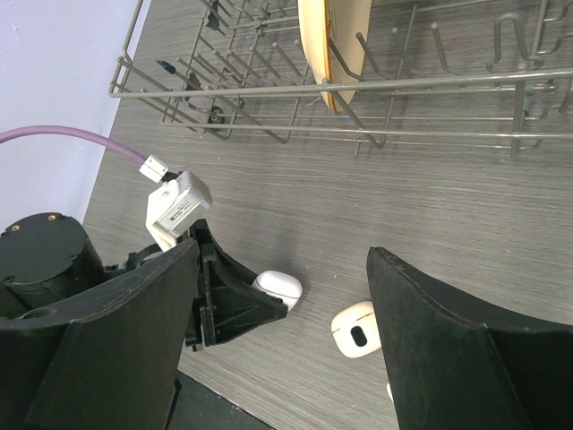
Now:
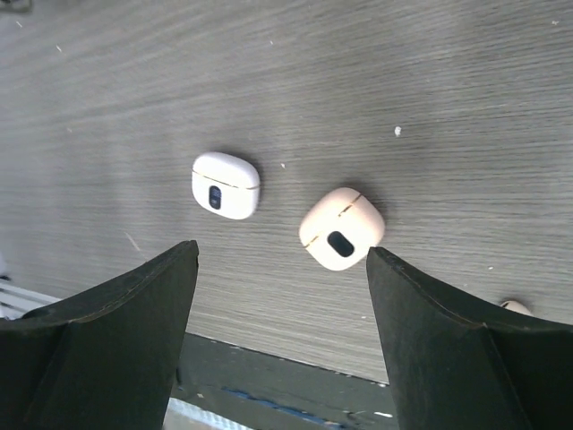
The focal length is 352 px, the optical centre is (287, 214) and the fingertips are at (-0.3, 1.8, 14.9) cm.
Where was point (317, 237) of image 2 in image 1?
[340, 329]
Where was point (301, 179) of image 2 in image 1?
[343, 289]
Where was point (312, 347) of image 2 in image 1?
[302, 423]
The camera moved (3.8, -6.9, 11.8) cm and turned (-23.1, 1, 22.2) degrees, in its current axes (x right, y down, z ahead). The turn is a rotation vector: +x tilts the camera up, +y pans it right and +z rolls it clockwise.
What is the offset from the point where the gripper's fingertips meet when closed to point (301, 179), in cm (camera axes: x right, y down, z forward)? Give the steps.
Same point in image 1: (343, 289)
Lens distortion: small
Without the rotation = (343, 289) rotated by (23.1, -1, -22.2) degrees = (334, 123)
Shift in y = 123 - 179 = -56 px
Pixels from centre = 123 - 214 = -91 px
Depth = (focal length · move down - pixels from centre · move ahead) / shift = (352 · (-6.9) - (-91) · 11.8) / (-56) = (-2428.8 - (-1073.8)) / (-56) = -1355 / (-56) = 24.2 cm
Right of the camera = (x - centre x) · depth / focal length = (301 - 287) · 24.2 / 352 = 1.0 cm
Down from the camera = (y - centre y) · depth / focal length = (179 - 214) · 24.2 / 352 = -2.4 cm
From the fingertips = (right, down, depth) - fingertips = (1.0, -2.4, 24.2) - (-0.3, 1.8, 14.9) = (1.3, -4.2, 9.3) cm
If I closed now, would that point be between the fingertips? no
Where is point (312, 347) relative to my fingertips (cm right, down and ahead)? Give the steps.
Same point in image 1: (302, 423)
Lens distortion: small
Without the rotation = (302, 423) rotated by (23.1, -1, -22.2) degrees = (337, 247)
Shift in y = 247 - 347 = -100 px
Pixels from centre = 247 - 214 = 33 px
Depth = (focal length · move down - pixels from centre · move ahead) / shift = (352 · (-6.9) - 33 · 11.8) / (-100) = (-2428.8 - 389.4) / (-100) = -2818.2 / (-100) = 28.2 cm
Right of the camera = (x - centre x) · depth / focal length = (312 - 287) · 28.2 / 352 = 2.0 cm
Down from the camera = (y - centre y) · depth / focal length = (347 - 214) · 28.2 / 352 = 10.7 cm
From the fingertips = (right, down, depth) - fingertips = (2.0, 10.7, 28.2) - (-0.3, 1.8, 14.9) = (2.3, 8.9, 13.3) cm
If I closed now, would that point be between the fingertips? no
